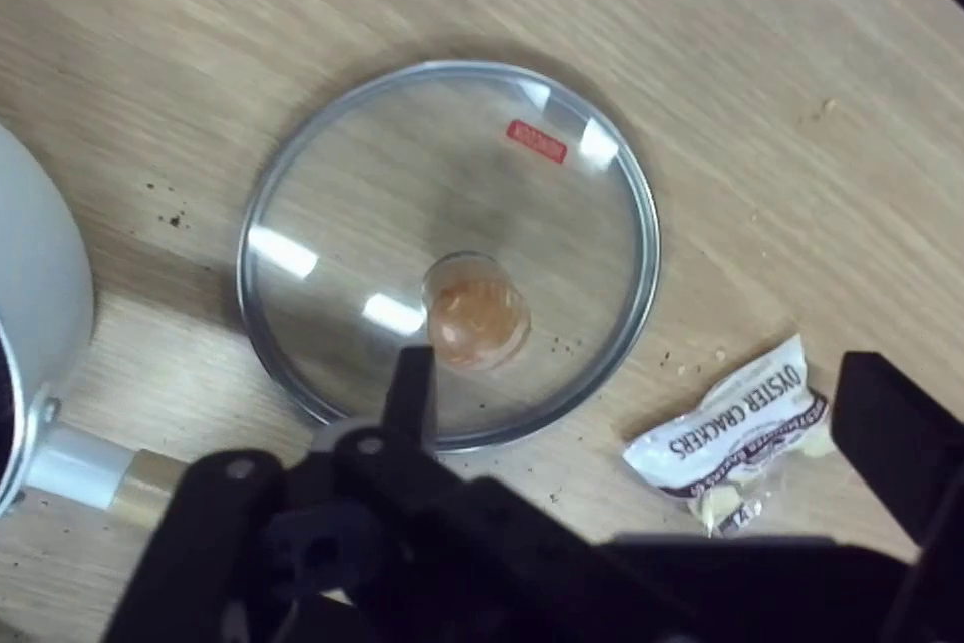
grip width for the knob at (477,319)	0.035 m.
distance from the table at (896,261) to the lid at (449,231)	0.217 m.
